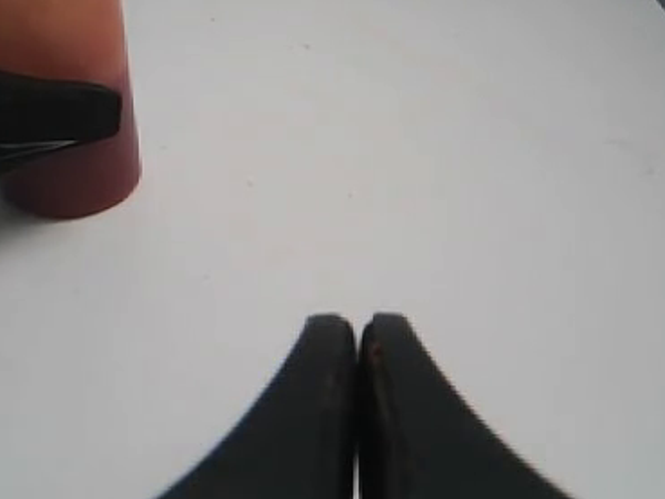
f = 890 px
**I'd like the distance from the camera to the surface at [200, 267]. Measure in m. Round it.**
Depth: 0.40 meters.

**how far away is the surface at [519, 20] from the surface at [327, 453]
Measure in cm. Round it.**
Straight line: 60 centimeters.

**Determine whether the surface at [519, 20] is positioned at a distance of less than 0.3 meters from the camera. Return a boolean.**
false

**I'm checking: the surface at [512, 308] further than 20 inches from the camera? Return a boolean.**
false

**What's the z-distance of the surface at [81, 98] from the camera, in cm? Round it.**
Estimated at 38 centimeters.

